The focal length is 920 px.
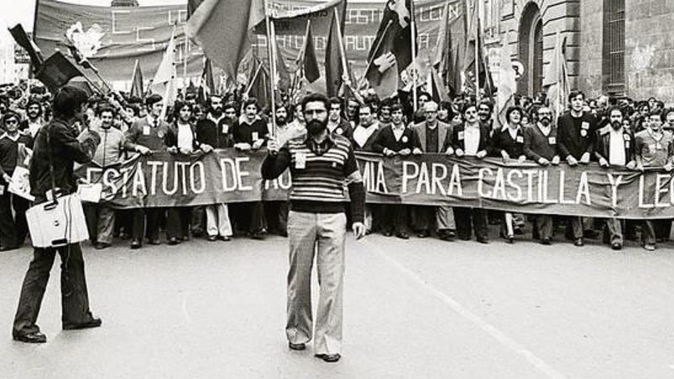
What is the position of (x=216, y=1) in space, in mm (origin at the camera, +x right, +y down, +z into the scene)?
(-1298, -2023, 9911)

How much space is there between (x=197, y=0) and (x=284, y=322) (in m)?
9.97

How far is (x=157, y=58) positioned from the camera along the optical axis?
71.4ft

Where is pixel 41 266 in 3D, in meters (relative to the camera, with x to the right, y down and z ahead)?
(-2.34, 0.61, 7.30)

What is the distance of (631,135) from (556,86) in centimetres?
310

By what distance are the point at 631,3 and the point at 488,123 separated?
11.8m

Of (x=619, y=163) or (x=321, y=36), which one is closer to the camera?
(x=619, y=163)

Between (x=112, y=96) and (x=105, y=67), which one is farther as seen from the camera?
(x=105, y=67)

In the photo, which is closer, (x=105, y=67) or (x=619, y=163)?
(x=619, y=163)

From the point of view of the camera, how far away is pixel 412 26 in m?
14.0

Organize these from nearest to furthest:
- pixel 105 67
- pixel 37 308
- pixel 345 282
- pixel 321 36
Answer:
pixel 37 308, pixel 345 282, pixel 321 36, pixel 105 67

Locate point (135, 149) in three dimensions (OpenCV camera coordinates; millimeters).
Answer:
(-2649, -524, 12139)

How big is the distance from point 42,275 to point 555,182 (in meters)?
7.43

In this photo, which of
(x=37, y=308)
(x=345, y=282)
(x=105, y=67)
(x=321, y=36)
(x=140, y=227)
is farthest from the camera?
(x=105, y=67)

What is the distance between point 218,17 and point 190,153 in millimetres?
3089

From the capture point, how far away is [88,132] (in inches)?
474

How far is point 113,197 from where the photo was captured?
12069 millimetres

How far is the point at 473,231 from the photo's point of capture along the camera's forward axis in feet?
43.5

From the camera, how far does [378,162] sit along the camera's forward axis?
13.0 m

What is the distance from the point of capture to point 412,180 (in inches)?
506

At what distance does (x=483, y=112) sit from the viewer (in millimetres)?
13562

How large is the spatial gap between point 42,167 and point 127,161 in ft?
16.0

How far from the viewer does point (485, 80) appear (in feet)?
58.0
